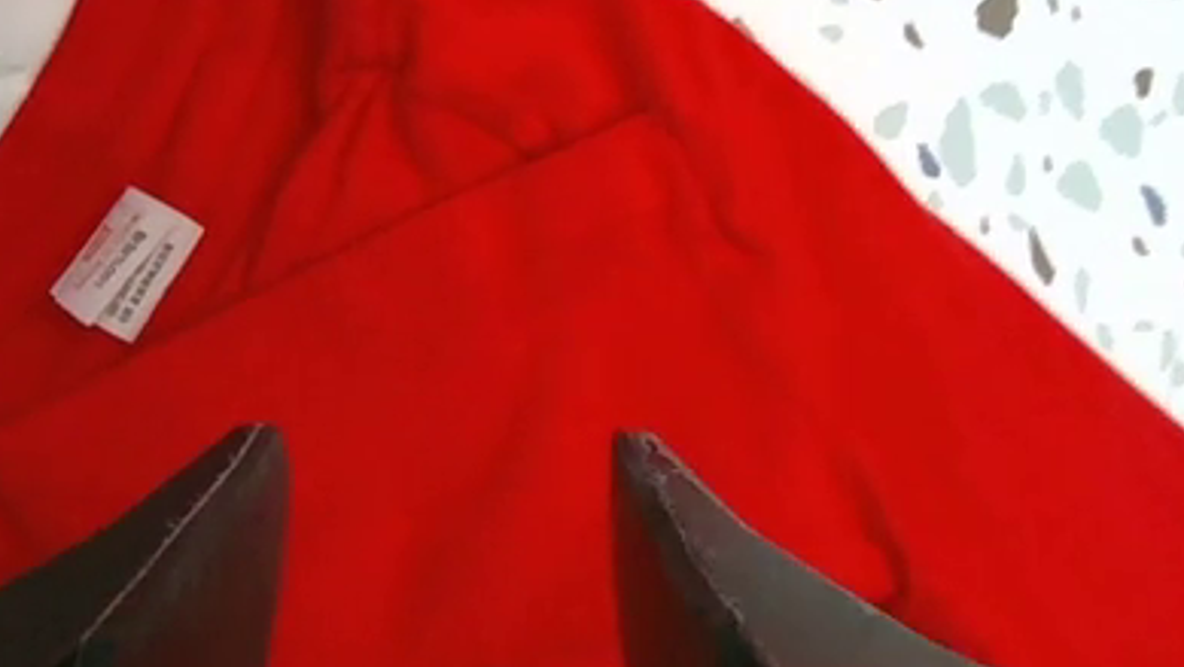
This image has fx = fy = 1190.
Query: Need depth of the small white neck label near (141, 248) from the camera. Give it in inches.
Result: 9.1
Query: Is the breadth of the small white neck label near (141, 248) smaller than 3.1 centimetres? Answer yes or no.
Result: yes
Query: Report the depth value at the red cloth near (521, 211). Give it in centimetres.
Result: 27.2
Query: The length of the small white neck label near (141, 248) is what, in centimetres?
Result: 2.8
